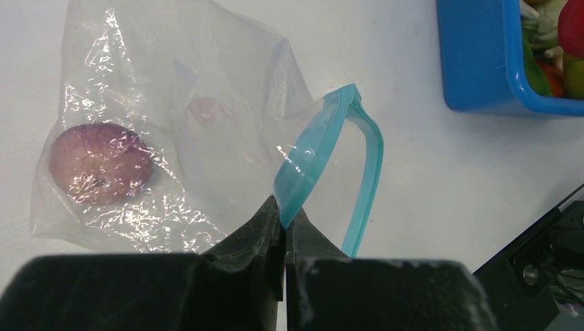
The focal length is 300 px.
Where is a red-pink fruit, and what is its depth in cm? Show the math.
Position in the image: (100, 156)
Edge pixels: (97, 124), (104, 204)
Span in the image = sqrt((104 - 97)^2 + (204 - 124)^2) = 80 px
Actual span ≈ 7.6 cm
Depth = focal length * actual span / span in the image = 300 * 7.6 / 80 = 28.5 cm
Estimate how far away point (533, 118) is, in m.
0.470
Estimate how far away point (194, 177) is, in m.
0.309
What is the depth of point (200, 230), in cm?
30.7
